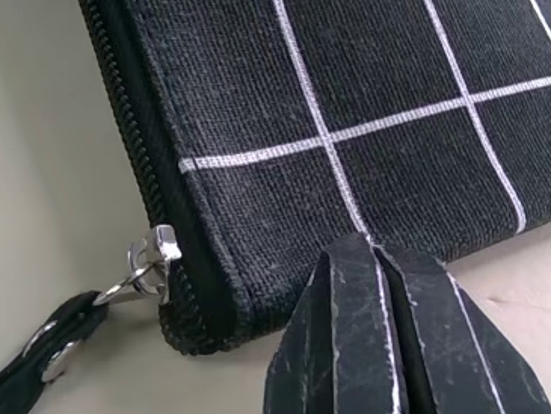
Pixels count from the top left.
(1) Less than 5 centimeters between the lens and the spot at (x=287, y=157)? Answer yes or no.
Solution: No.
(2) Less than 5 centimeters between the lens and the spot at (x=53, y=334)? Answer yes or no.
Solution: No.
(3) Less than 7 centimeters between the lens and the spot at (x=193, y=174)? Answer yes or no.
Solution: No.
